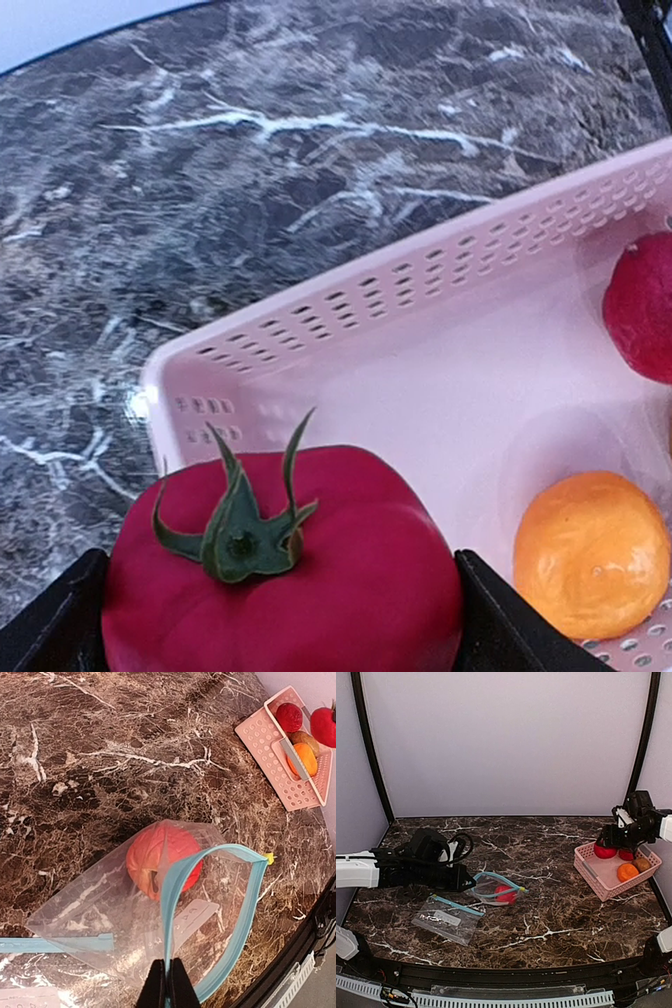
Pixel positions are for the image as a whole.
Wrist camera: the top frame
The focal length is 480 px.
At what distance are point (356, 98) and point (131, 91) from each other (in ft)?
0.602

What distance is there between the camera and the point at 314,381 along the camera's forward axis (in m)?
0.260

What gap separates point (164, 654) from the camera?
6.7 centimetres

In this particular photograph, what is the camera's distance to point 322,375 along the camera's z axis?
0.260 meters

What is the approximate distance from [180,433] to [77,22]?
1.389 ft

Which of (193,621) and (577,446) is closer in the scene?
(193,621)

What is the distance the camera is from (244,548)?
3.03 inches

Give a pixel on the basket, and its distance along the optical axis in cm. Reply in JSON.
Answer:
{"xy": [405, 280], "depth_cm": 21.2}

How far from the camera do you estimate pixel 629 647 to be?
6.08 inches

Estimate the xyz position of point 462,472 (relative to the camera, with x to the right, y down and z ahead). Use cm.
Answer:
(6.7, 7.0, 23.9)

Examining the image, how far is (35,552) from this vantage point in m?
0.268

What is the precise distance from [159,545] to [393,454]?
177 mm

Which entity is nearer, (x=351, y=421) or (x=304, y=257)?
(x=351, y=421)

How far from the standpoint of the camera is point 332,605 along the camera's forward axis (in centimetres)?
7.0

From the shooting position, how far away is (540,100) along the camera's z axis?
0.273 meters

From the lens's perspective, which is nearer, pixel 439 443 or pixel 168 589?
pixel 168 589

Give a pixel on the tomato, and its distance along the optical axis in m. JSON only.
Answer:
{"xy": [282, 581], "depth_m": 0.073}

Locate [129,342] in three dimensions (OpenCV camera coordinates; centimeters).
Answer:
(-13.0, 0.4, 28.5)

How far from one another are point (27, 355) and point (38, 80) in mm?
277
